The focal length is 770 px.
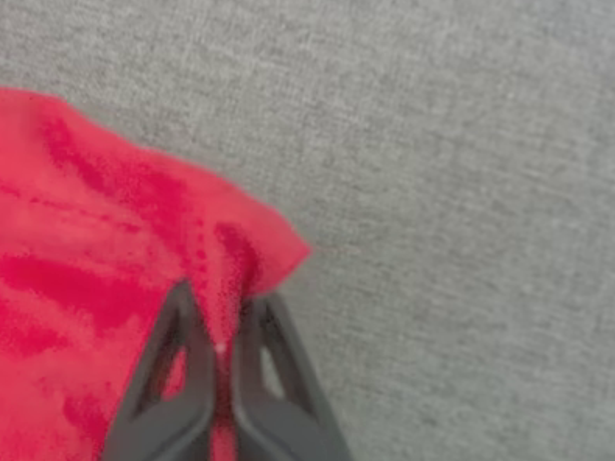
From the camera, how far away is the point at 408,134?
0.172 m

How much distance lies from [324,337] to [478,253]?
0.126 feet

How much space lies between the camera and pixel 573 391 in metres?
0.169

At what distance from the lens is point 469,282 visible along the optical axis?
6.65 inches

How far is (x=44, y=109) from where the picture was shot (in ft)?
0.481

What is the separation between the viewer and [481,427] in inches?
6.47

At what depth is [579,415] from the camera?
168mm

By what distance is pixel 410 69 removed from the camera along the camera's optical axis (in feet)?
0.575

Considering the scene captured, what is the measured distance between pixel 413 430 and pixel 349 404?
14 millimetres

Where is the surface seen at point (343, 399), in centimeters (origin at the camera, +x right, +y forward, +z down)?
(0.7, 16.0, 3.5)

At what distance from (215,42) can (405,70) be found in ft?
0.140

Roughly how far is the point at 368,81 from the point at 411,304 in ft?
0.164

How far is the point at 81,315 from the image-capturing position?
147 millimetres

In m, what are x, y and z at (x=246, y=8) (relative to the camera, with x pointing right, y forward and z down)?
(-0.014, 0.171, -0.049)

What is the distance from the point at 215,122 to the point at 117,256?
3.8 centimetres

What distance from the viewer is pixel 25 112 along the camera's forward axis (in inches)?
5.79

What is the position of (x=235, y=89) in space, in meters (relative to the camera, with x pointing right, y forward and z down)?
(-0.016, 0.168, -0.031)
